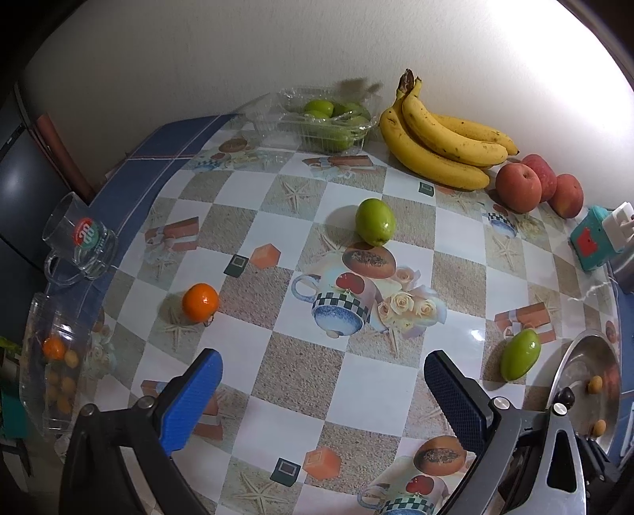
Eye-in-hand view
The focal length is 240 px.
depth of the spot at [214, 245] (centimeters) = 26
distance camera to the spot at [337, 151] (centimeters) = 31
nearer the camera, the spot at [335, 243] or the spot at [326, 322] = spot at [326, 322]
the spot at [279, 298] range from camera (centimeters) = 23
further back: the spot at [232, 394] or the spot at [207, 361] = spot at [232, 394]
